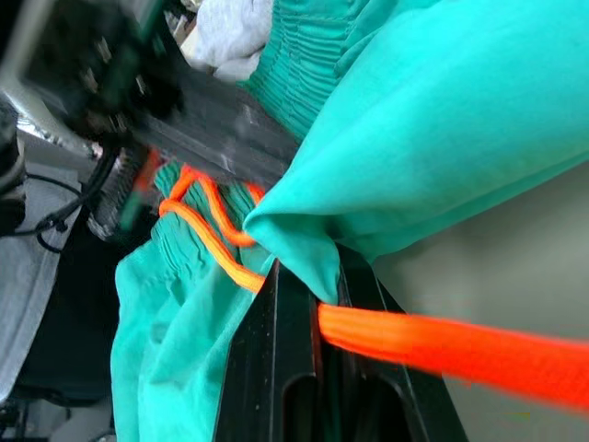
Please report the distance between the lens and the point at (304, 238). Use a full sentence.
Along the camera's viewing axis, the point at (304, 238) is 7.4 cm out.
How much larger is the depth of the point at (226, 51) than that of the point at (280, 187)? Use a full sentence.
The difference in camera distance, the point at (226, 51) minus the point at (280, 187), is 25.2 cm.
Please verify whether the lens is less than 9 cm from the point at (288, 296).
Yes
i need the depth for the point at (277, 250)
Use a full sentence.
In camera coordinates, the point at (277, 250) has a depth of 7.2 cm.
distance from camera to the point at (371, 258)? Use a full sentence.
From where the picture was taken, the point at (371, 258) is about 9.7 cm away.
